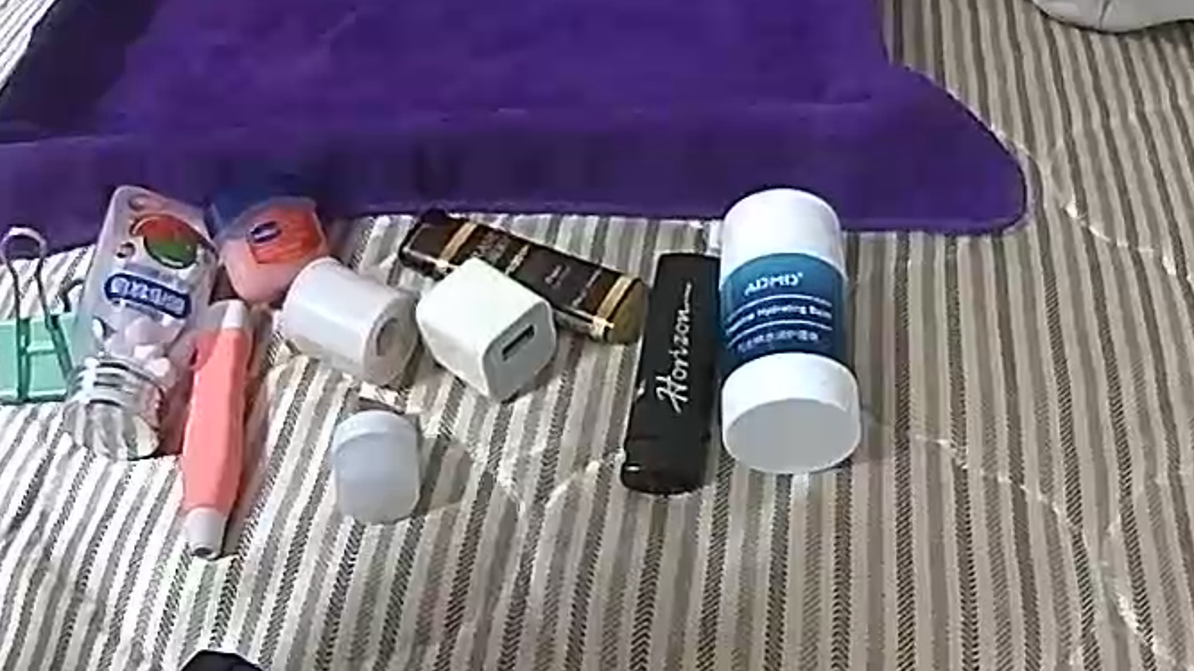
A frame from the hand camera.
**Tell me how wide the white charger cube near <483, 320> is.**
approximately 4.0 cm

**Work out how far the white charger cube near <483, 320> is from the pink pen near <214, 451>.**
approximately 8.6 cm

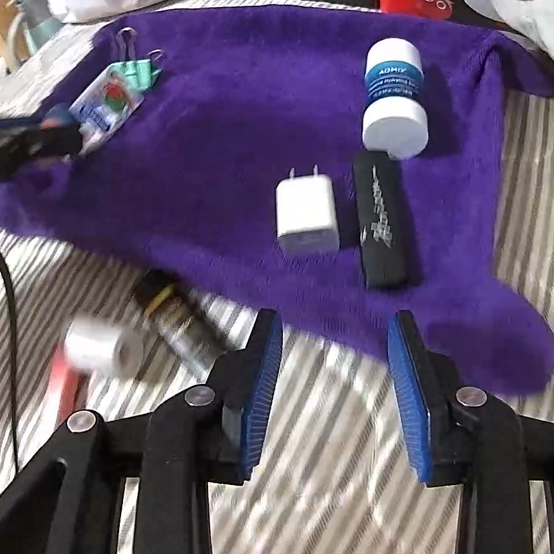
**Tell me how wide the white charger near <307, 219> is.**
approximately 2.8 cm

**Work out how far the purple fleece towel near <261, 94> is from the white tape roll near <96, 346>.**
approximately 19.4 cm

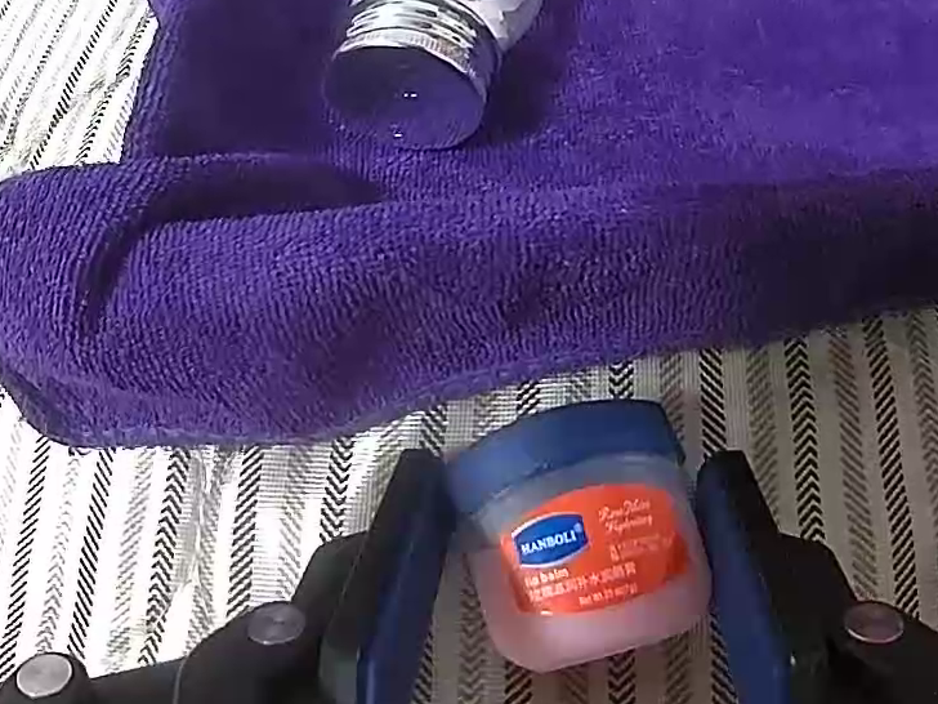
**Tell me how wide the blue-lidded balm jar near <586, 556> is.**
approximately 3.3 cm

